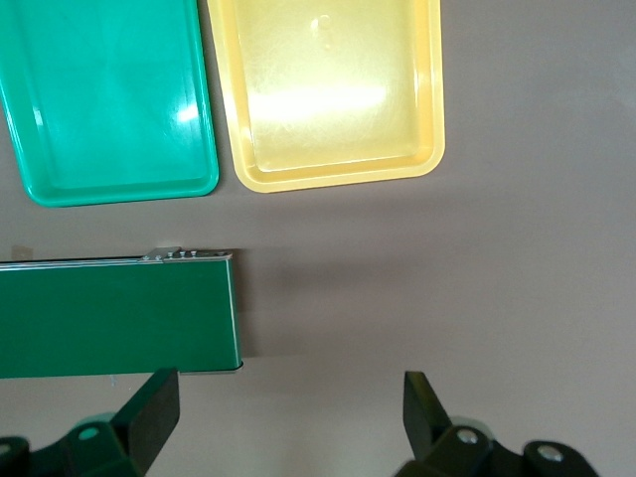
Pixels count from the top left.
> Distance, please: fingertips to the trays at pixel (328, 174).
Something like 35.7 centimeters.
